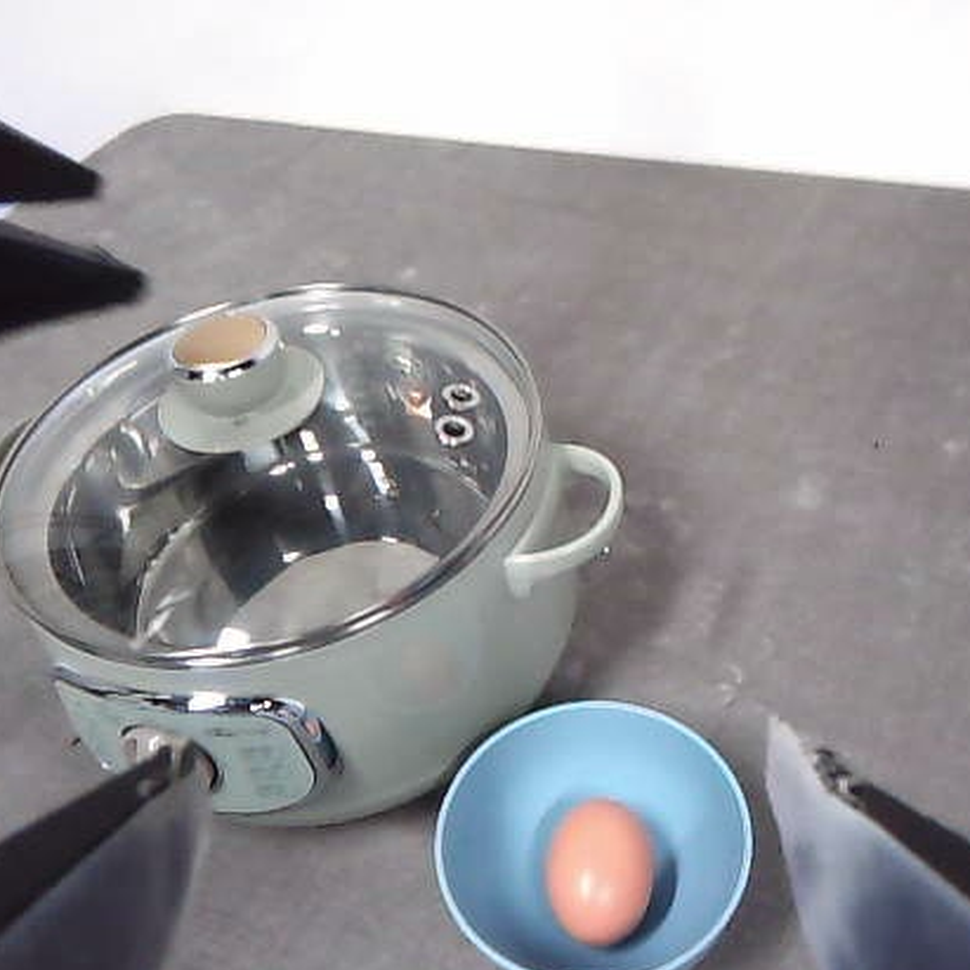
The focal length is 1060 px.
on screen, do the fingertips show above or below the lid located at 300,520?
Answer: Below.
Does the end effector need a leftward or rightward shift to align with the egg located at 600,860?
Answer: Right.
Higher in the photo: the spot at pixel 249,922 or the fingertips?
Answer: The fingertips.
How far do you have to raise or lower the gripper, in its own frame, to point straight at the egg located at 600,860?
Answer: 185mm down.
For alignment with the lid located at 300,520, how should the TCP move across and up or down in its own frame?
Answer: 100mm left; 107mm down.
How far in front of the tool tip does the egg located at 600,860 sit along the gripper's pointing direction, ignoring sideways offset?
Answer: 228mm.
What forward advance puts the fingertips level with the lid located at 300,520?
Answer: 408mm.
